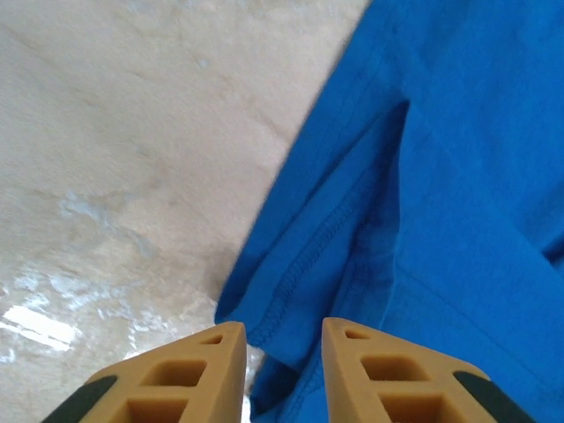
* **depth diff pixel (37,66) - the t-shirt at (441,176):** -5 cm
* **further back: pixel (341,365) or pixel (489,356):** pixel (489,356)
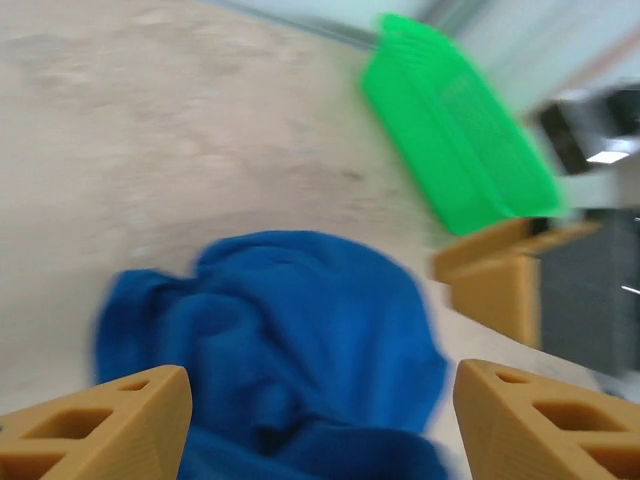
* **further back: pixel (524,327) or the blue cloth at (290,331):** the blue cloth at (290,331)
